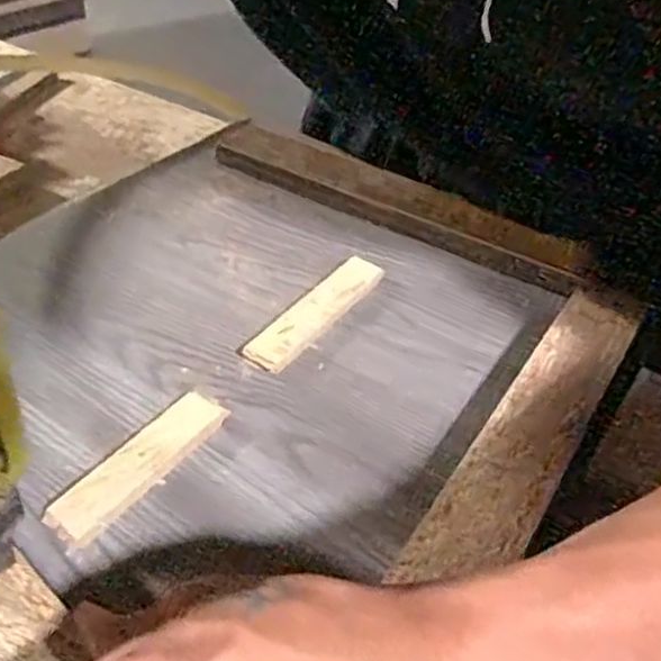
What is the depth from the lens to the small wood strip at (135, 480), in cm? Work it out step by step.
Edge pixels: (56, 537), (216, 400)
Real span across the view ~ 9.3 cm
Apparent span = sqrt((216 - 56)**2 + (537 - 400)**2) = 211 px
Focal length ~ 740 px
Distance from the camera = focal length * real span / apparent span = 740 * 9.3 / 211 = 32.6 cm
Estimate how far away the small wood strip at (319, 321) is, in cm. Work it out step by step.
Edge pixels: (253, 367), (373, 264)
Real span across the view ~ 8.7 cm
Apparent span = sqrt((373 - 253)**2 + (367 - 264)**2) = 158 px
Distance from the camera = focal length * real span / apparent span = 740 * 8.7 / 158 = 40.7 cm
